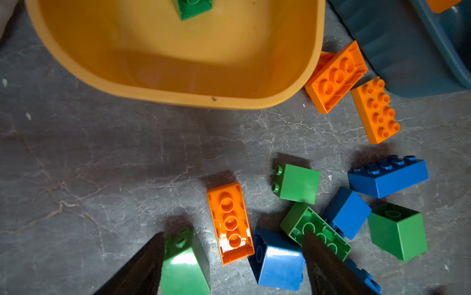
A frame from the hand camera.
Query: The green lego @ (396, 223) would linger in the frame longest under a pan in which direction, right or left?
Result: right
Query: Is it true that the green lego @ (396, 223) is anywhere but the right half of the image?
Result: no
